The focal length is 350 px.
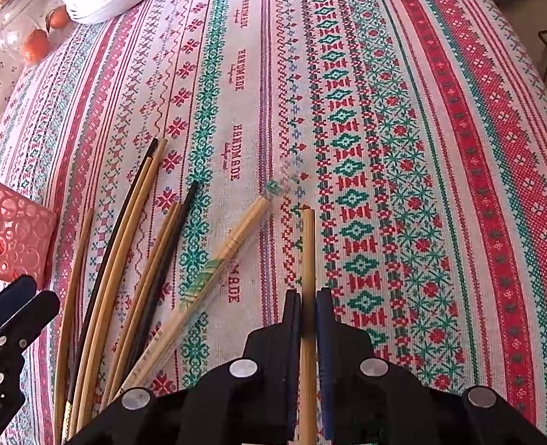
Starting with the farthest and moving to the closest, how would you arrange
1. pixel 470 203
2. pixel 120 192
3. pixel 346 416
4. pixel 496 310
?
pixel 120 192 > pixel 470 203 > pixel 496 310 > pixel 346 416

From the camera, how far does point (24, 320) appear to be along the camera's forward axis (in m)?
0.154

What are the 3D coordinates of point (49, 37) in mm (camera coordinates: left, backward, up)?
(340, -377, 266)

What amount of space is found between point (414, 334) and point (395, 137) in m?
0.104

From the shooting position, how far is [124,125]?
25.6cm

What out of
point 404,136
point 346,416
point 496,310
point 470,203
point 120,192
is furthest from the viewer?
point 120,192

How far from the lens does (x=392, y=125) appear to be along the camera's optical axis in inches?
7.09

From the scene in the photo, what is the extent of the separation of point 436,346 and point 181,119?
0.216m

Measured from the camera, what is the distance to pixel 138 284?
202 millimetres

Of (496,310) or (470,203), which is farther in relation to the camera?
(470,203)

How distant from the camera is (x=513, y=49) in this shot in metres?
0.171

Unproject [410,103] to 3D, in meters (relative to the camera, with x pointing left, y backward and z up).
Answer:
(-0.079, -0.182, 0.070)

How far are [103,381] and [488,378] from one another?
0.723ft

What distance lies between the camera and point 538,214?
134mm

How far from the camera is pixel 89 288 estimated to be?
21.4 centimetres

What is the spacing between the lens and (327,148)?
190 millimetres

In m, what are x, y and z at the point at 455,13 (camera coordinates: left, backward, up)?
(-0.130, -0.194, 0.155)

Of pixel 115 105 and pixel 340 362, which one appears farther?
pixel 115 105

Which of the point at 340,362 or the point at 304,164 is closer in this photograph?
the point at 340,362

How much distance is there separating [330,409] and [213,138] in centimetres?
18.9

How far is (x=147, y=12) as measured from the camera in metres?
0.314

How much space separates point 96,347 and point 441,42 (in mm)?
303

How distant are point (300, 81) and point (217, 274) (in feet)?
0.435
